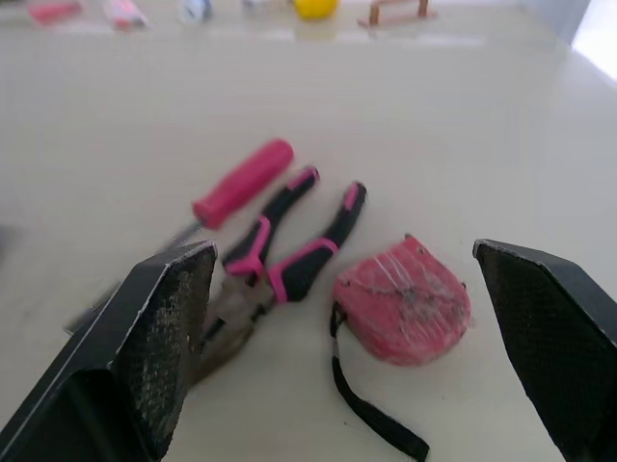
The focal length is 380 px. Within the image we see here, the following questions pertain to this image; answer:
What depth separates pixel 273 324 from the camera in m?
0.183

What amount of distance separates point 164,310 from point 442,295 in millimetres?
140

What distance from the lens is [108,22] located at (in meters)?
0.546

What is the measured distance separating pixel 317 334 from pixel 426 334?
50 mm

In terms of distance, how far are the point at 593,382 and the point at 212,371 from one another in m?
0.137

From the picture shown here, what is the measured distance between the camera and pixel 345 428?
149mm

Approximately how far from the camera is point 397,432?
0.145m

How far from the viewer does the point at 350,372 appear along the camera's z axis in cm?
16.6

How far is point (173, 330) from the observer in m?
0.072

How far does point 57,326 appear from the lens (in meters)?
0.181

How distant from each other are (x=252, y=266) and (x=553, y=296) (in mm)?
142

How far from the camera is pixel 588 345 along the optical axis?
0.200 feet

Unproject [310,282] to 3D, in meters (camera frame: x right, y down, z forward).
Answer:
(0.000, 0.026, 0.192)

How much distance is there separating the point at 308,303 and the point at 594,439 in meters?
0.140

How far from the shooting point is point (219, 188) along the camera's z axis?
0.233 m

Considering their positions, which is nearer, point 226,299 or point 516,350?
point 516,350

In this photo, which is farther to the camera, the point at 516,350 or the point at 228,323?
the point at 228,323

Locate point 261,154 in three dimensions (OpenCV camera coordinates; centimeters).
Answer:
(-3.3, -5.2, 25.6)

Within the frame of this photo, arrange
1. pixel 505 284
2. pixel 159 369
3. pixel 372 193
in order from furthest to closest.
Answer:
pixel 372 193 → pixel 505 284 → pixel 159 369

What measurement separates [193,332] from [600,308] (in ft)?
0.255

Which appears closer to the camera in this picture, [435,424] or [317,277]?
[435,424]

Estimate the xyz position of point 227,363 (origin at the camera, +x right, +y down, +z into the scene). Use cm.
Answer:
(-3.7, 5.9, 16.8)

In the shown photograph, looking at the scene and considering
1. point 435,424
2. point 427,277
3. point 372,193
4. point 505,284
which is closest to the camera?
point 505,284
